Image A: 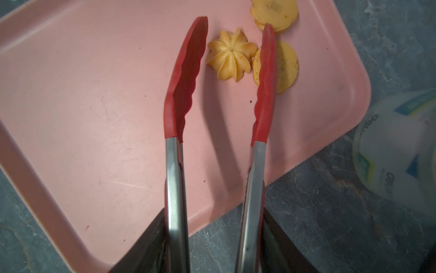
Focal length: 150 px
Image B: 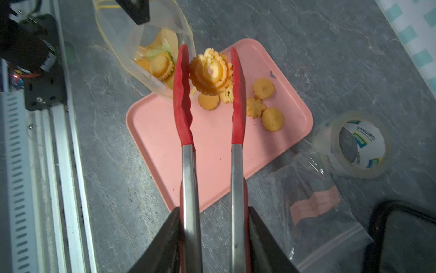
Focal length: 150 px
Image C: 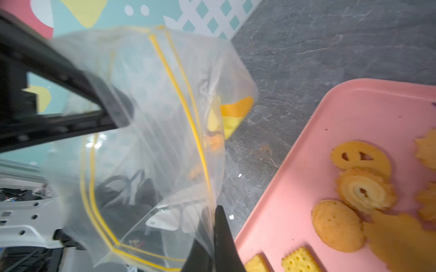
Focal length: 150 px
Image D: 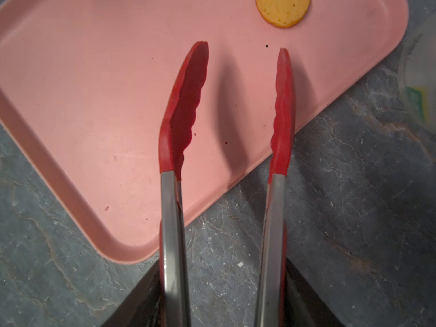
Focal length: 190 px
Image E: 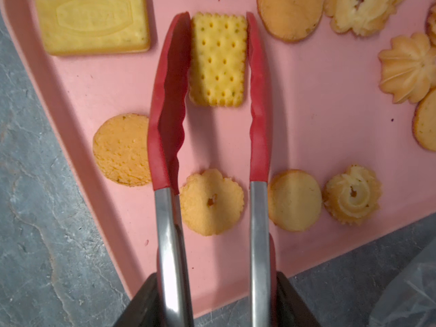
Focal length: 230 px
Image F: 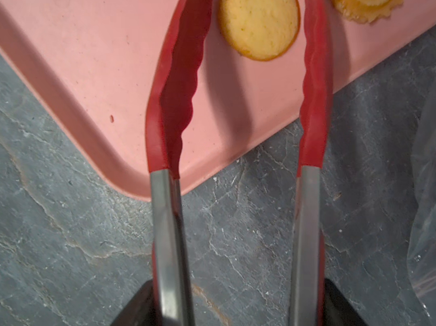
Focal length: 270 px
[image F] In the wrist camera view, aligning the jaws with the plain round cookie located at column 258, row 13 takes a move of 0.8 cm right and 8.3 cm up.
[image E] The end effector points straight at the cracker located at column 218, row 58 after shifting 0.1 cm left and 7.9 cm up.
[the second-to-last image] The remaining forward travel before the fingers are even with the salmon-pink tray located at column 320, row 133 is 8.4 cm.
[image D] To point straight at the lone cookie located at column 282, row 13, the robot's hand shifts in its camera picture up.
